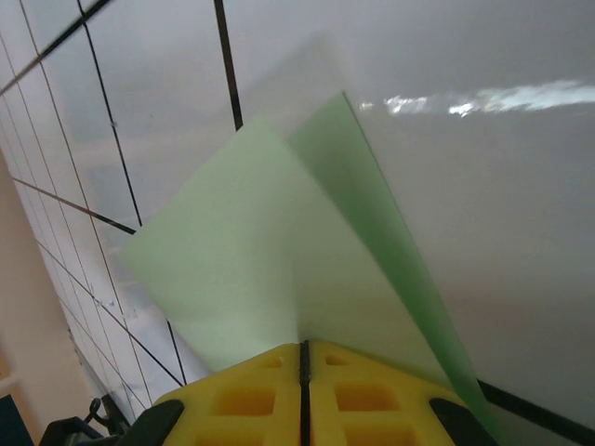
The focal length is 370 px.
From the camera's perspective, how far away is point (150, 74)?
0.416 ft

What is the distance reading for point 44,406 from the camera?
0.677 meters

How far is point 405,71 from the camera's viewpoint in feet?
0.201

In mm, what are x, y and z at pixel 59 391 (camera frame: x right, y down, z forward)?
(-450, 313, 689)

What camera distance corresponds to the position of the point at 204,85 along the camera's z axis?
105 millimetres

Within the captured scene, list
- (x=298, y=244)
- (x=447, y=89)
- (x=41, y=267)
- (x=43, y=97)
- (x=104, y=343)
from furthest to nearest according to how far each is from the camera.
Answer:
1. (x=41, y=267)
2. (x=104, y=343)
3. (x=43, y=97)
4. (x=298, y=244)
5. (x=447, y=89)

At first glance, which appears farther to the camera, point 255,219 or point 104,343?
point 104,343

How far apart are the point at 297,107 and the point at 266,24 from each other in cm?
1.9

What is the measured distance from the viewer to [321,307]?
94 millimetres

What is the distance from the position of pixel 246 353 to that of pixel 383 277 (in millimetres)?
74

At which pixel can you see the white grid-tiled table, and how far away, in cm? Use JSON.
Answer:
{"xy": [483, 232], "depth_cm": 6.0}

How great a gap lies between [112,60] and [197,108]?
6.3cm

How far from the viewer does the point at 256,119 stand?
0.305ft

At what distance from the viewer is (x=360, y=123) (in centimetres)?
7.1

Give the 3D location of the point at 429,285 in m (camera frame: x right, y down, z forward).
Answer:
(0.026, 0.011, 0.071)

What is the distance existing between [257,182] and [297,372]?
0.048 meters

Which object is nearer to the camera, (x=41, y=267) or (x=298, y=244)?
(x=298, y=244)

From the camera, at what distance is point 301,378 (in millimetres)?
72
